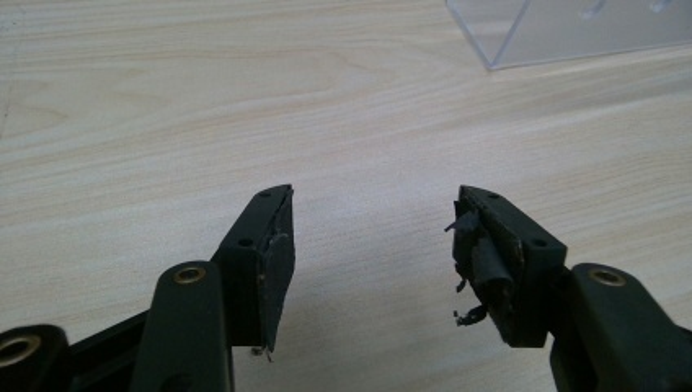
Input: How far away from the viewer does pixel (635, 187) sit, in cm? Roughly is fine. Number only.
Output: 15
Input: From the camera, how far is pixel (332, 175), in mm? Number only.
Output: 147
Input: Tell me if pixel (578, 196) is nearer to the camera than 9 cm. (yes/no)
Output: no
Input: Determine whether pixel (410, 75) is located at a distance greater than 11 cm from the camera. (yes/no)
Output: yes
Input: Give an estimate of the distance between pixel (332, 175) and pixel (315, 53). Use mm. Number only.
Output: 74
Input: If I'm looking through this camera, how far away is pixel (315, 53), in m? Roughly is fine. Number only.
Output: 0.18
